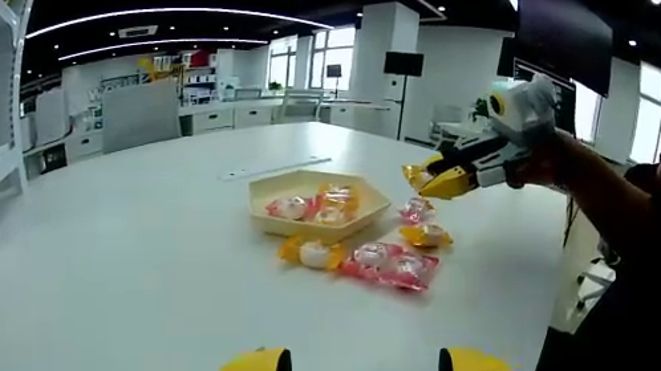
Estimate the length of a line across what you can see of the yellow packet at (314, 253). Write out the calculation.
Physical size ≈ 6.7 cm
Edge pixels: (281, 246), (342, 259)
Apparent size = √((342 - 281)² + (259 - 246)²) = 62 px
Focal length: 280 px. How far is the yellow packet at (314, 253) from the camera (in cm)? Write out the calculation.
Depth = focal length × physical size / apparent size = 280 × 6.7 / 62 = 30.3 cm
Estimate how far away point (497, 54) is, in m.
3.90
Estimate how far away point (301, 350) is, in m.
0.19
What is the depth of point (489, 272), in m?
0.31
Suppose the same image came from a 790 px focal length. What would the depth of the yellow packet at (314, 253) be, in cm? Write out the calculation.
Depth = focal length × physical size / apparent size = 790 × 6.7 / 62 = 85.4 cm
